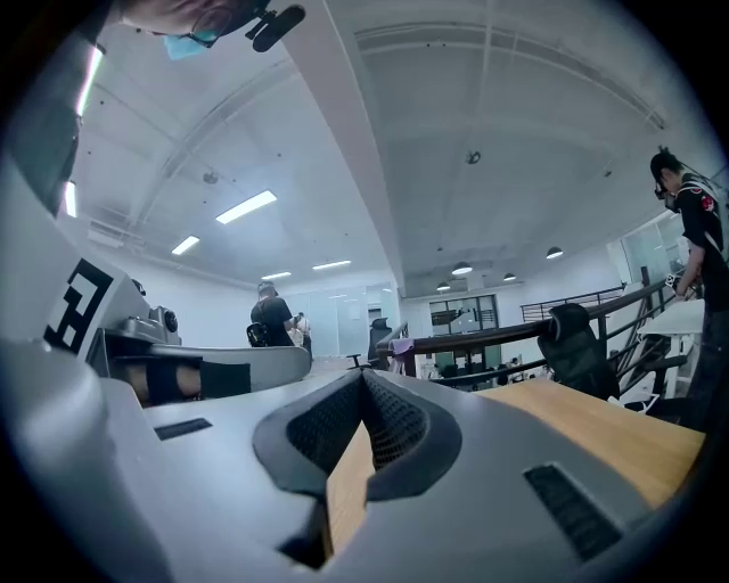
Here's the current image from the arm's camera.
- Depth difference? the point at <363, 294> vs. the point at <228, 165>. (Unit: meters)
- Close to 3.64 m.
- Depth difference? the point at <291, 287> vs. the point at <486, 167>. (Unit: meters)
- Close to 3.69 m.
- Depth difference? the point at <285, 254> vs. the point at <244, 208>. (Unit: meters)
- Close to 2.52 m.
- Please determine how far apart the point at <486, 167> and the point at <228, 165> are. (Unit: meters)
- My estimate is 4.24 m.
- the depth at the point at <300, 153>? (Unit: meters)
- 2.04 m or so.
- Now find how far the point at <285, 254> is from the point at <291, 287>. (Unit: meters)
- I get 1.65 m.
